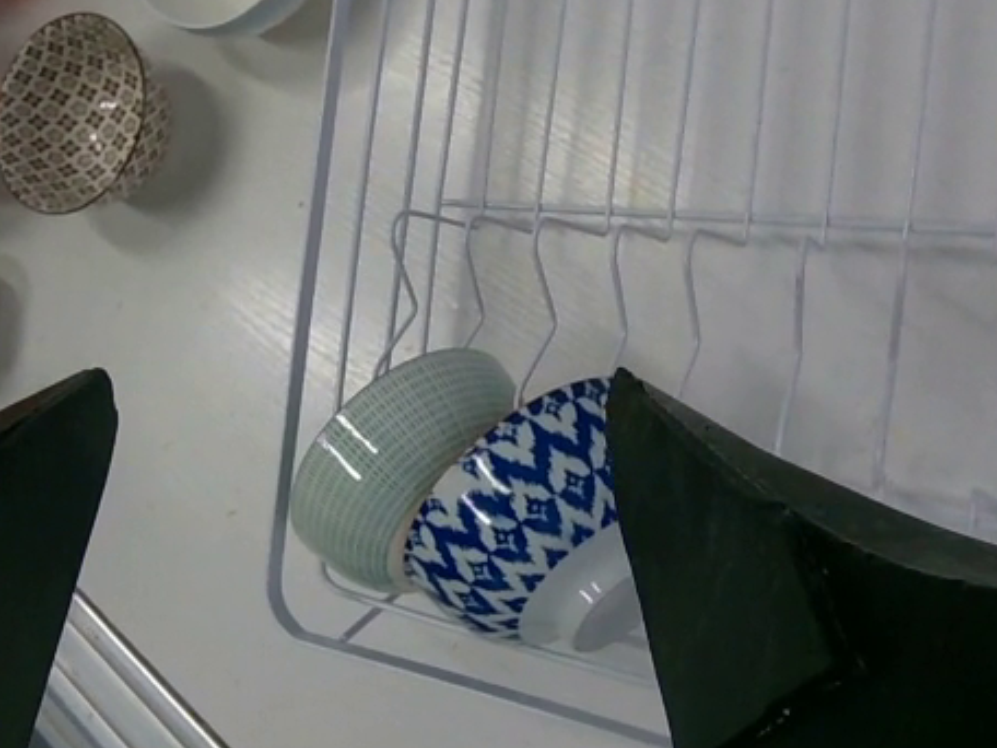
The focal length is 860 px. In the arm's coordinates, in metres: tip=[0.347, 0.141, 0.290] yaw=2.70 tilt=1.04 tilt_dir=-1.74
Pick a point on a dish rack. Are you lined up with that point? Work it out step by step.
Dish rack: at (698, 71)
Spot straight below the gripper: (586, 385)
Error right in the image ≈ 0.033 m
Error up in the image ≈ 0.144 m
Image right, in the arm's axes = (cos(yaw), sin(yaw)) = (cos(2.70), sin(2.70)) = (-0.904, 0.427)
Image up, in the arm's axes = (-sin(yaw), cos(yaw)) = (-0.427, -0.904)
Move = error right × image right + error up × image up = 0.033 × (-0.904, 0.427) + 0.144 × (-0.427, -0.904) = (-0.091, -0.116) m
New position = tip + move = (0.347, 0.141) + (-0.091, -0.116) = (0.256, 0.025) m
Length of the move = √((-0.091)² + (-0.116)²) = 0.147 m
Lined up (within 0.02 m)? 0.147 ≥ 0.02, so no
